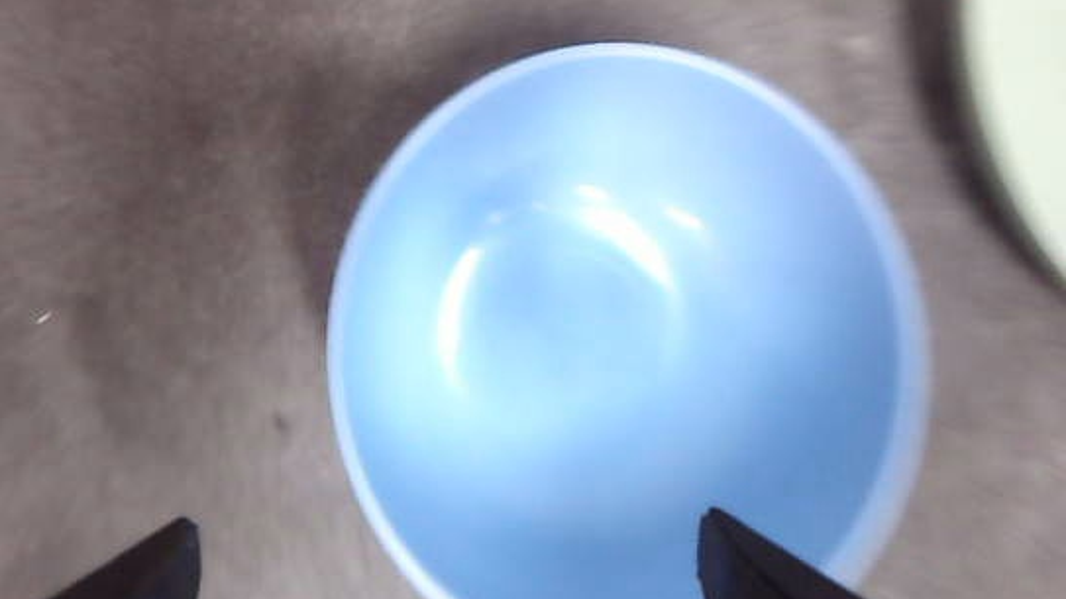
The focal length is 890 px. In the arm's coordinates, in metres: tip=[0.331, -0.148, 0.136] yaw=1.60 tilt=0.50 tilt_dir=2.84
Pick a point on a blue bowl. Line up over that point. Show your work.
Blue bowl: at (625, 354)
Going straight down, the gripper lands at: (402, 500)
Offset right in the image ≈ 0.066 m
Offset up in the image ≈ 0.035 m
Image right, in the arm's axes = (cos(yaw), sin(yaw)) = (cos(1.60), sin(1.60)) = (-0.029, 1.000)
Image up, in the arm's axes = (-sin(yaw), cos(yaw)) = (-1.000, -0.029)
Move = offset right · image right + offset up · image up = 0.066 · (-0.029, 1.000) + 0.035 · (-1.000, -0.029) = (-0.037, 0.065) m
Target = tip + move = (0.331, -0.148) + (-0.037, 0.065) = (0.294, -0.083) m
Distance to move = √((-0.037)² + 0.065²) = 0.075 m
Lined up to begin with (within 0.02 m)? 0.075 ≥ 0.02, so no
